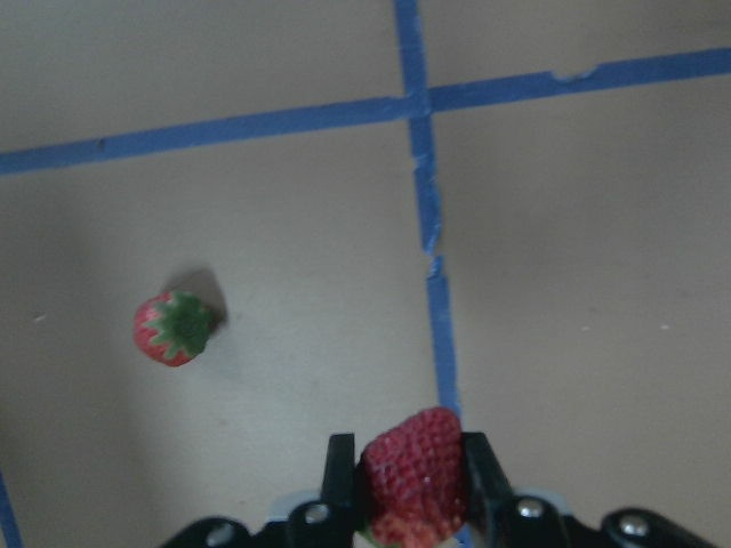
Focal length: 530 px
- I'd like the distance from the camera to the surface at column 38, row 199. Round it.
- 24 centimetres, roughly.
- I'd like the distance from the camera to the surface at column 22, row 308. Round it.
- 25 centimetres, roughly.
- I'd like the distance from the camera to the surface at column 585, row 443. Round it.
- 24 centimetres, roughly.
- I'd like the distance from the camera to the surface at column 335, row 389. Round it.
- 25 centimetres, roughly.
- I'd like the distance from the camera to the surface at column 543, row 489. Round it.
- 25 centimetres, roughly.
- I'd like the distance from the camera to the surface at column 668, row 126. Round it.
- 21 centimetres, roughly.
